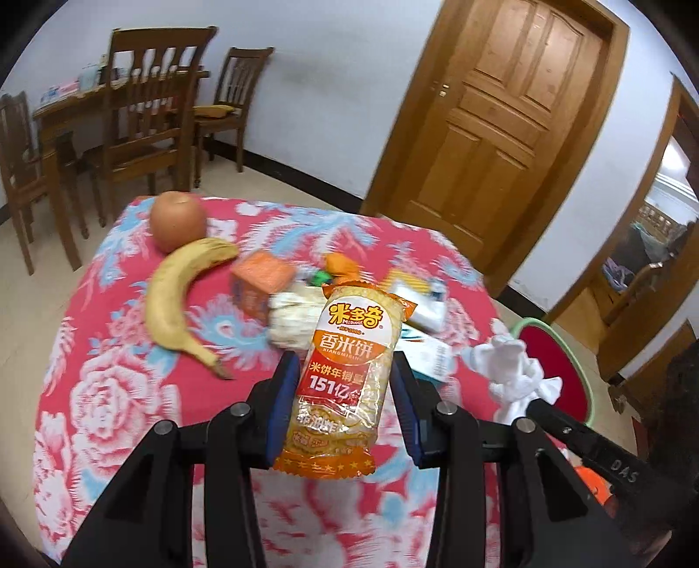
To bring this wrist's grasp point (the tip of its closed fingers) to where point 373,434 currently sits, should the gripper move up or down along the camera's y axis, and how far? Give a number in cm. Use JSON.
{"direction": "down", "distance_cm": 2.5}

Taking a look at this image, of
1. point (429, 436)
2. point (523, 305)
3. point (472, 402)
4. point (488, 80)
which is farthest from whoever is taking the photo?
point (523, 305)

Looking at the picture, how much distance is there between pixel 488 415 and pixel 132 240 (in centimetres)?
46.6

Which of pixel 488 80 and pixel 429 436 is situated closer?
pixel 429 436

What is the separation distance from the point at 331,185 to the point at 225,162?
901 millimetres

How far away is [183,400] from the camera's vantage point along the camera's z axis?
16.7 cm

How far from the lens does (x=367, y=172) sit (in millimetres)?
1447

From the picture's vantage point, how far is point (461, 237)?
1578 millimetres

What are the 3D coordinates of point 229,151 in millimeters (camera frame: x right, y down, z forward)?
(-905, -1062, 1723)

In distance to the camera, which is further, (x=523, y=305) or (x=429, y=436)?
(x=523, y=305)

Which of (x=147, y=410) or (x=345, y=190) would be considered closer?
(x=147, y=410)

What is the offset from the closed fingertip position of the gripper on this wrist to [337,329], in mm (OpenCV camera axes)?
(-5, -17, -10)

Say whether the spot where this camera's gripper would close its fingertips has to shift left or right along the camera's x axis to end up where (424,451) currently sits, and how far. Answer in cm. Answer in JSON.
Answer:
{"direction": "right", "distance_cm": 2.2}

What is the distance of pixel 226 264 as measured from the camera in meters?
0.281

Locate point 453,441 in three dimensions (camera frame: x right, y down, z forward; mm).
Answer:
(29, 42, 62)

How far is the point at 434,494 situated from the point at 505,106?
1669mm

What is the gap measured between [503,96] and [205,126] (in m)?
1.663

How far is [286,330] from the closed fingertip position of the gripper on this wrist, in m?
0.086

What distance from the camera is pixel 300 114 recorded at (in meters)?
1.392

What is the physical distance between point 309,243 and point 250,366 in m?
0.196

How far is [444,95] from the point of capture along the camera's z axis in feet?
3.807

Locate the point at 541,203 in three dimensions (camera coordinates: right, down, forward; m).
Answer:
(1.035, -0.460, 1.109)

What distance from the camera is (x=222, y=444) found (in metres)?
0.059

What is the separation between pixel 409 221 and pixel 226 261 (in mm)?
1569

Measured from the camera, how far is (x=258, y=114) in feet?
4.845

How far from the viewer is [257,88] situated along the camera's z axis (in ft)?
4.479

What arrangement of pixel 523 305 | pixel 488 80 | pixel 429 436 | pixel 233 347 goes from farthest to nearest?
1. pixel 523 305
2. pixel 488 80
3. pixel 233 347
4. pixel 429 436
